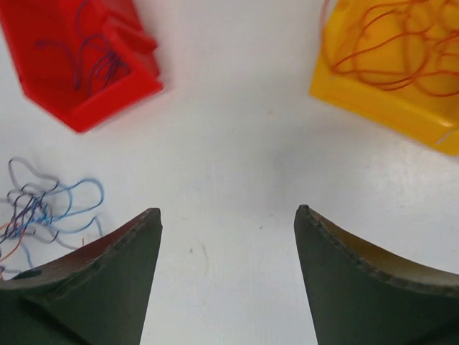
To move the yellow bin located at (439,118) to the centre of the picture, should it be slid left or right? left
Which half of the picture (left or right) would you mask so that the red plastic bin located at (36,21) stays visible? right
